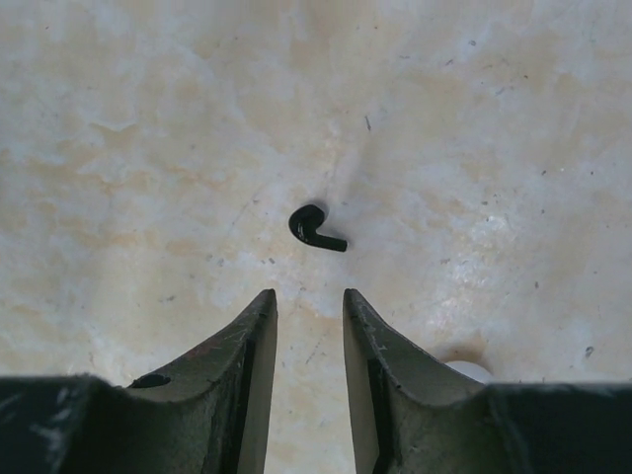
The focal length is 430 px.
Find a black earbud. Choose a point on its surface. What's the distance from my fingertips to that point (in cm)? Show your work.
Where the fingertips would meet: at (309, 299), depth ≈ 14.9 cm
Black earbud: at (307, 217), depth ≈ 20.7 cm
Ahead = object depth − fingertip depth = 20.7 − 14.9 = 5.8 cm
Right of the fingertips ≈ -0.3 cm
Down from the fingertips ≈ -3.1 cm
Distance = √(ahead² + right² + down²) = √(5.8² + (-0.3)² + (-3.1)²) = 6.6 cm
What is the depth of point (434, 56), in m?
0.19
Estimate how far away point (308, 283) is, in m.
0.23
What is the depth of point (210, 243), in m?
0.23
